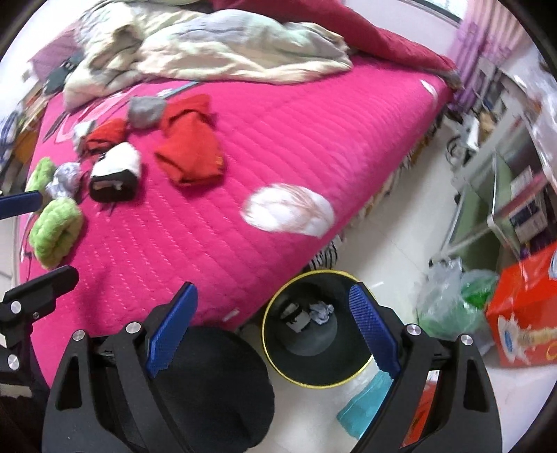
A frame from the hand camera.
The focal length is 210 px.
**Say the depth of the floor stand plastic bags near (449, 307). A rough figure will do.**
About 40 cm.

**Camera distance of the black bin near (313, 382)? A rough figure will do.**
About 34 cm.

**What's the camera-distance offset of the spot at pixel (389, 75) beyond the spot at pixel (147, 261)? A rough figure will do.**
About 17 cm.

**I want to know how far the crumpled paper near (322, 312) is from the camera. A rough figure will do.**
About 56 cm.

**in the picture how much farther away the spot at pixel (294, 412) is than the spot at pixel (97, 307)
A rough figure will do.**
About 32 cm.

